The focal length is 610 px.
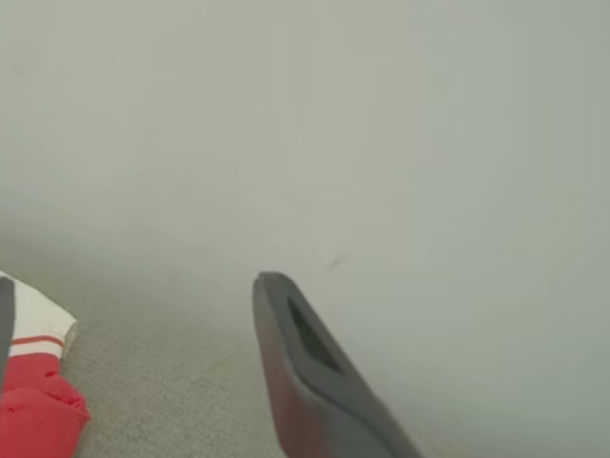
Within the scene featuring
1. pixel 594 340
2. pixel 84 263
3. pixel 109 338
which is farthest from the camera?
pixel 84 263

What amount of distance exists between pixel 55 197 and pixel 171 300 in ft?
0.459

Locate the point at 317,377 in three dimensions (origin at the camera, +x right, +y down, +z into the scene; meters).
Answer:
(0.002, 0.021, 0.087)

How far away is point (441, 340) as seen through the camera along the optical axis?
0.457 m

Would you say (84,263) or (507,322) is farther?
(84,263)

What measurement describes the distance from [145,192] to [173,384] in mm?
213

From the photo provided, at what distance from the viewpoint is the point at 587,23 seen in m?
0.361

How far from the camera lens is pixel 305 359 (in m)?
0.090

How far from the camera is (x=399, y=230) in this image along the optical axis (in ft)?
1.422

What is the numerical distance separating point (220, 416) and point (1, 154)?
0.353 meters

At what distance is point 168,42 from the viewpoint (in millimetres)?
425

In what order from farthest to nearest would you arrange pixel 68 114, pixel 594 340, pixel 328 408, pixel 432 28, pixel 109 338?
pixel 68 114 → pixel 594 340 → pixel 432 28 → pixel 109 338 → pixel 328 408

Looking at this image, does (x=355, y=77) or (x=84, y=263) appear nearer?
(x=355, y=77)

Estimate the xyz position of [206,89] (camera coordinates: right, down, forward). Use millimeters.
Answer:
(-69, -100, 431)

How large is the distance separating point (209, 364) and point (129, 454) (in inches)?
3.32

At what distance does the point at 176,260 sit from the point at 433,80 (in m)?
0.238

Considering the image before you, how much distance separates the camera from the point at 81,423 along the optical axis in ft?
0.841

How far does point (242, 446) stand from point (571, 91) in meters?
0.264

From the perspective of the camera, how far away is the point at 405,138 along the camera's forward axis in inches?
16.07

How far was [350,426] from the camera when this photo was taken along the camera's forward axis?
79mm

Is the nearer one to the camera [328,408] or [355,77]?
[328,408]

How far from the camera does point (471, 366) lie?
45.9 centimetres

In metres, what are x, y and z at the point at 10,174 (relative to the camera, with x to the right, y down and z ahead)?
(-0.266, -0.053, 0.512)
